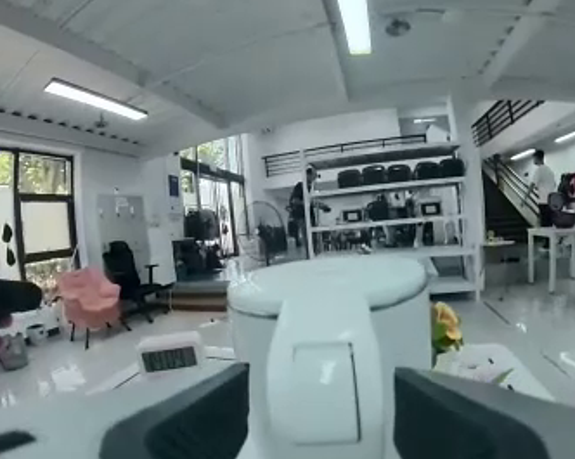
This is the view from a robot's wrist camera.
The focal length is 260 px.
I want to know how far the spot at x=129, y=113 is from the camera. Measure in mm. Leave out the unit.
2566
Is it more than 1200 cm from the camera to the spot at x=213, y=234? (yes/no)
no
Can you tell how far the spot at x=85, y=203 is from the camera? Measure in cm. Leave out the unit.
356.3
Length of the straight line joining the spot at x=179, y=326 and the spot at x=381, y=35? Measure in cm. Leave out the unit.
389.3
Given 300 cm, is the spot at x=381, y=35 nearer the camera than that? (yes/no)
yes
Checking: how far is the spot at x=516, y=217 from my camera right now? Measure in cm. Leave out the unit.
395.9
